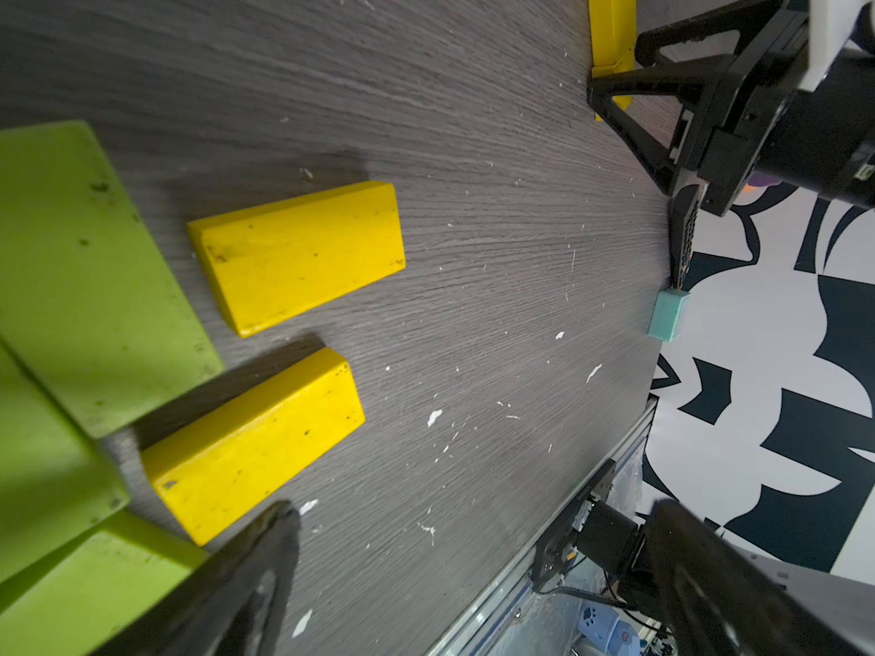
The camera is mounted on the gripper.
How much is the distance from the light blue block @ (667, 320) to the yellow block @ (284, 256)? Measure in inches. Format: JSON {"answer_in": 19.8}
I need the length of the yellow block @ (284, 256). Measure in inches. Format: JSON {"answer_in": 2.4}
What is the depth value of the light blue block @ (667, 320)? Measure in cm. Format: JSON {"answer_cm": 49.3}
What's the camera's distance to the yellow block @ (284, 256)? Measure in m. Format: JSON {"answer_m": 0.106}
